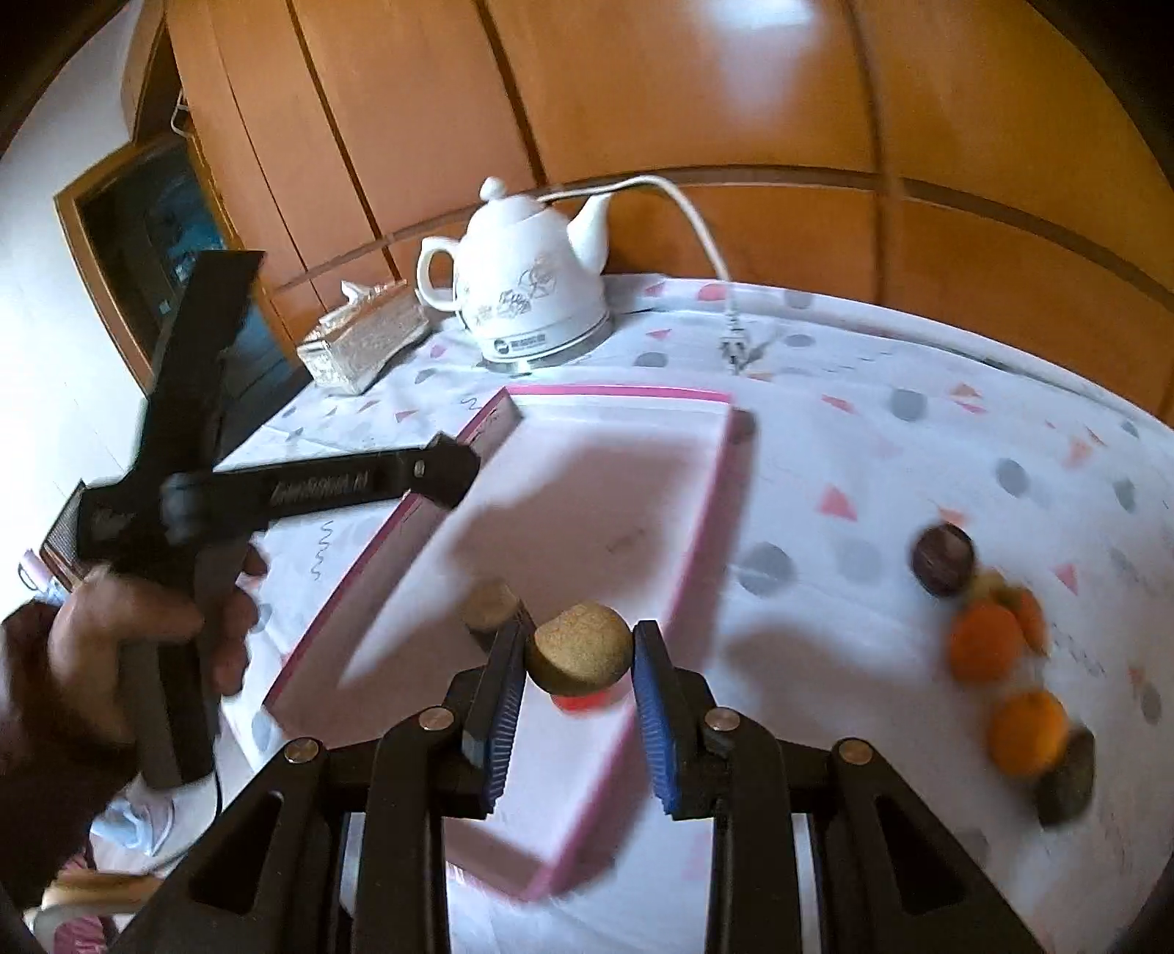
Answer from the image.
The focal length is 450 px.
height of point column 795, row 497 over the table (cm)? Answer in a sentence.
Measured up from the table, point column 795, row 497 is at 0.0 centimetres.
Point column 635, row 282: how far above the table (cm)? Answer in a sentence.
Measured up from the table, point column 635, row 282 is at 2.1 centimetres.
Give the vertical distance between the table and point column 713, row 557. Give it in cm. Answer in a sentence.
Point column 713, row 557 is 0.0 centimetres above the table.
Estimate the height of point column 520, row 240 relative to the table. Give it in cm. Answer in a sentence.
Measured up from the table, point column 520, row 240 is at 11.1 centimetres.
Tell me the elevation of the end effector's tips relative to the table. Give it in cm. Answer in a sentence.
To bring its tips level with the table, the hand must descend 8.0 centimetres.
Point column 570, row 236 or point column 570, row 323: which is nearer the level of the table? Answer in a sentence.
The one that's lower is point column 570, row 323.
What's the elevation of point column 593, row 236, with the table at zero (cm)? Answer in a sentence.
Relative to the table, the height of point column 593, row 236 is 9.7 centimetres.
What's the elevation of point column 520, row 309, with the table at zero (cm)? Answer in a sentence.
Relative to the table, the height of point column 520, row 309 is 5.0 centimetres.
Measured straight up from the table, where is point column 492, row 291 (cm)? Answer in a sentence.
Measured up from the table, point column 492, row 291 is at 7.3 centimetres.
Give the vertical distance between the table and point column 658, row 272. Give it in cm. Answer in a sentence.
Measured up from the table, point column 658, row 272 is at 2.7 centimetres.
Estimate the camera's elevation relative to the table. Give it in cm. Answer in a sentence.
The camera is 19.8 centimetres above the table.
